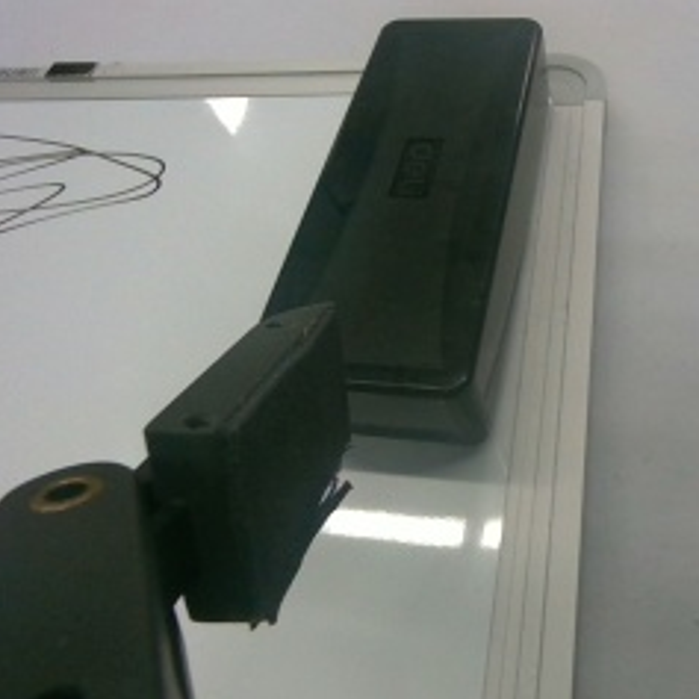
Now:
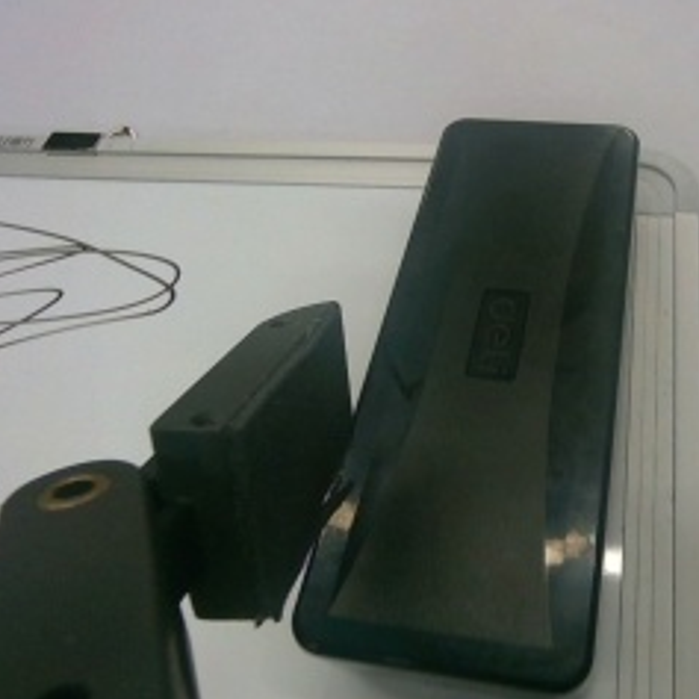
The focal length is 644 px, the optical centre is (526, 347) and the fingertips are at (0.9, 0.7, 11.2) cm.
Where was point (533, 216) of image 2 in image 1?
[450, 88]
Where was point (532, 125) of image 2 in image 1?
[453, 22]
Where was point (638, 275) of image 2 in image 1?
[550, 150]
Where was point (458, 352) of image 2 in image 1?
[384, 180]
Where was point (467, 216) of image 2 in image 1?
[395, 90]
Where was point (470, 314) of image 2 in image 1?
[395, 154]
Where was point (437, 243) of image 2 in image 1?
[370, 110]
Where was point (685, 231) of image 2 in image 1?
[591, 115]
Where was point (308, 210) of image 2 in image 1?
[272, 115]
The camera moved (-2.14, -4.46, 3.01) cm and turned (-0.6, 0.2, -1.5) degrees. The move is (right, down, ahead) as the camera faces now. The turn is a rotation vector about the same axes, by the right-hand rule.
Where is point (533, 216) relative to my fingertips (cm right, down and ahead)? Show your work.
Same point in image 1: (450, 88)
Lens distortion: small
Corrected for the turn = (450, 88) rotated by (0.6, -0.2, 1.5) degrees = (454, 78)
Parallax in y = 78 - 216 = -138 px
Pixels from centre = 78 - 347 = -269 px
Depth = (focal length × move down - pixels from centre × move ahead) / parallax = (644 × (-4.46) - (-269) × 3.01) / (-138) = (-2872.24 - (-809.69)) / (-138) = -2062.55 / (-138) = 14.9 cm
Right of the camera = (x - centre x) × depth / focal length = (533 - 526) × 14.9 / 644 = 0.2 cm
Down from the camera = (y - centre y) × depth / focal length = (216 - 347) × 14.9 / 644 = -3.0 cm
From the fingertips = (right, down, depth) - fingertips = (0.2, -3.0, 14.9) - (0.9, 0.7, 11.2) = (-0.7, -3.7, 3.7) cm
Would closing now pinch that exact spot? no
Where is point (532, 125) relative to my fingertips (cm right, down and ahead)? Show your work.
Same point in image 1: (453, 22)
Lens distortion: small
Corrected for the turn = (453, 22) rotated by (0.6, -0.2, 1.5) degrees = (459, 12)
Parallax in y = 12 - 125 = -113 px
Pixels from centre = 12 - 347 = -335 px
Depth = (focal length × move down - pixels from centre × move ahead) / parallax = (644 × (-4.46) - (-335) × 3.01) / (-113) = (-2872.24 - (-1008.35)) / (-113) = -1863.89 / (-113) = 16.5 cm
Right of the camera = (x - centre x) × depth / focal length = (532 - 526) × 16.5 / 644 = 0.2 cm
Down from the camera = (y - centre y) × depth / focal length = (125 - 347) × 16.5 / 644 = -5.7 cm
From the fingertips = (right, down, depth) - fingertips = (0.2, -5.7, 16.5) - (0.9, 0.7, 11.2) = (-0.7, -6.4, 5.3) cm
Would closing now pinch that exact spot? no
